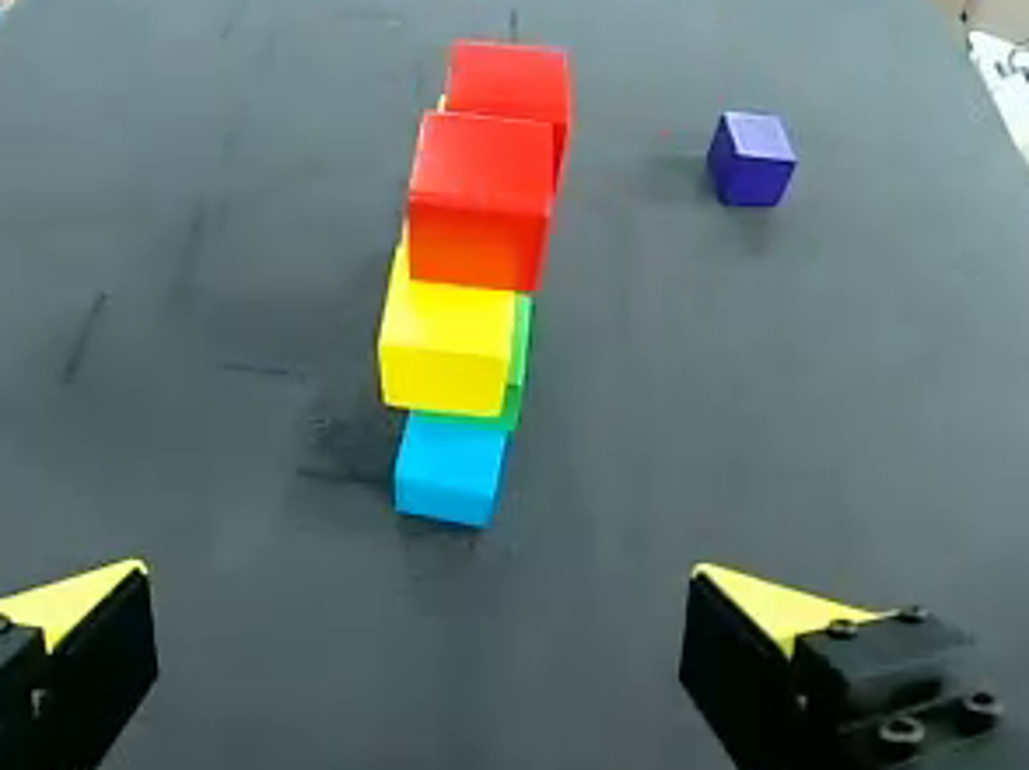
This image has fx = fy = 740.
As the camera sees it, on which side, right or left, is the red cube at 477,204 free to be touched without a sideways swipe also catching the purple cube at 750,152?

left

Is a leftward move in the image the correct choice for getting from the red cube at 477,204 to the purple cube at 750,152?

no

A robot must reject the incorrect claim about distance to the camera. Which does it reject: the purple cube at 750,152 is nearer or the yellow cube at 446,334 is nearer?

the purple cube is nearer

